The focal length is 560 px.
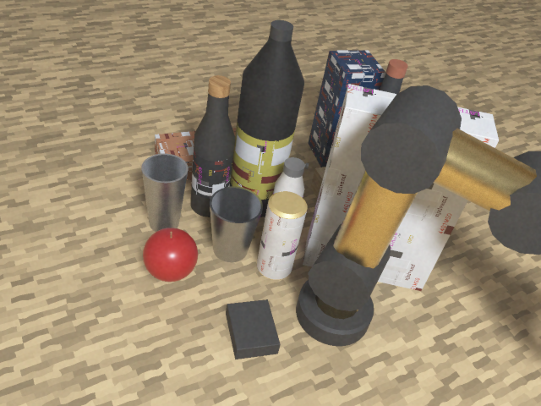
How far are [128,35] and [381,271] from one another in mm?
890

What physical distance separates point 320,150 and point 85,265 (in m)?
0.461

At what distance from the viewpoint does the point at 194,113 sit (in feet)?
3.597

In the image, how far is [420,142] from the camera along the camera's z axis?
0.515 meters

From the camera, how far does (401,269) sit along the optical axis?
81.5 cm

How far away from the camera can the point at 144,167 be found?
2.616ft

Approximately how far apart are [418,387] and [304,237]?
28.5cm

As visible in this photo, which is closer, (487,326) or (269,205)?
(269,205)

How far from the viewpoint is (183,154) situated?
932 millimetres

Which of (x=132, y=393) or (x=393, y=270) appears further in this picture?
(x=393, y=270)

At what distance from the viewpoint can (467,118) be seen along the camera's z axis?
67.3cm

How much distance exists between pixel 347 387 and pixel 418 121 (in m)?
0.363

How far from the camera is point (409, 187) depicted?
54.9cm

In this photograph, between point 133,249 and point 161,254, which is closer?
point 161,254

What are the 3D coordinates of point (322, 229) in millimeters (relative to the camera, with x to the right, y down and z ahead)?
(74, 38, 789)

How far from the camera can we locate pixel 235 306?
29.22 inches

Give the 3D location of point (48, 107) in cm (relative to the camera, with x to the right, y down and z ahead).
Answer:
(-41.6, -17.8, 104.4)
